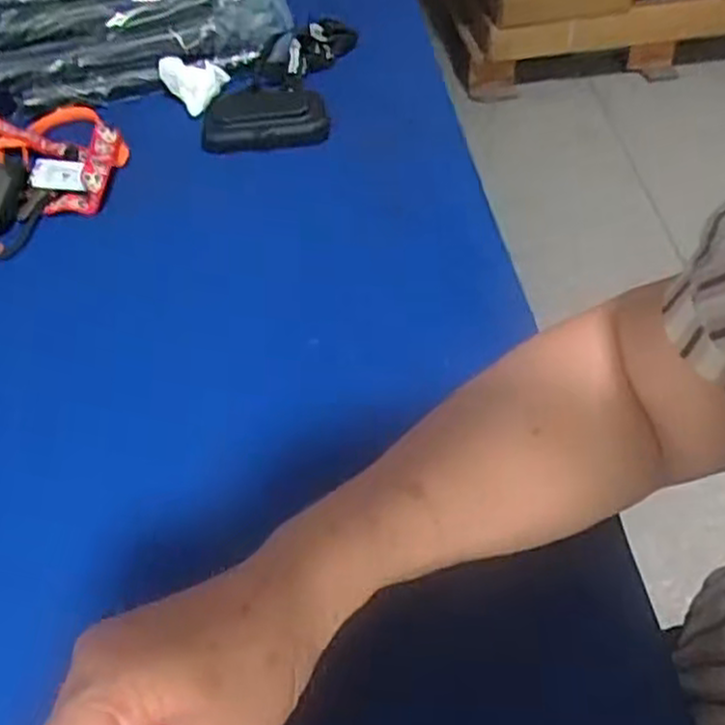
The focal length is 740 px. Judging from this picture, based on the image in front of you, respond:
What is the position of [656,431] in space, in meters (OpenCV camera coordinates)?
(0.145, 0.034, 0.369)

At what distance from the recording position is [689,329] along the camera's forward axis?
12.66 inches

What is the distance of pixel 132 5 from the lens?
0.689 m

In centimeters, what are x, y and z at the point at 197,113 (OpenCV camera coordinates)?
(-15.9, -23.9, 69.9)

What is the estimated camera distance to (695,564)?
3.716 feet

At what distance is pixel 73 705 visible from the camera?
25.2 centimetres

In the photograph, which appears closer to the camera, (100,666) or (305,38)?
(100,666)

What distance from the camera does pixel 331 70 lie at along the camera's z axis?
0.736m

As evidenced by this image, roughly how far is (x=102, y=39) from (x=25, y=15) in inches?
2.73

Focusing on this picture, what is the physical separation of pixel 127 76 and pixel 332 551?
1.895 ft

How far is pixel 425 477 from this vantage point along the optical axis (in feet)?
1.088

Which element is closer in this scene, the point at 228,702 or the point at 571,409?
the point at 228,702

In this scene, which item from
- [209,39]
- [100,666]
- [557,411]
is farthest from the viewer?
[209,39]

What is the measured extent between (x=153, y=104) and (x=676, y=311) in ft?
1.808

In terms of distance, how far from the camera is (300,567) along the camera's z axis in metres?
0.292

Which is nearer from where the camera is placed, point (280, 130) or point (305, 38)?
point (280, 130)

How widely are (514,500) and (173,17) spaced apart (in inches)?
23.07

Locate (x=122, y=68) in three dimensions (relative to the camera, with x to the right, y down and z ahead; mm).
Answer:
(-233, -286, 702)

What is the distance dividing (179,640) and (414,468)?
125 millimetres

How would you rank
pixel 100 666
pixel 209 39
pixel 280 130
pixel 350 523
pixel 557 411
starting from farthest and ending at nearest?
pixel 209 39
pixel 280 130
pixel 557 411
pixel 350 523
pixel 100 666

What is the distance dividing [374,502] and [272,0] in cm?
59.6

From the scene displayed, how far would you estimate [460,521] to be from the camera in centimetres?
33.4

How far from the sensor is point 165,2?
0.689 m
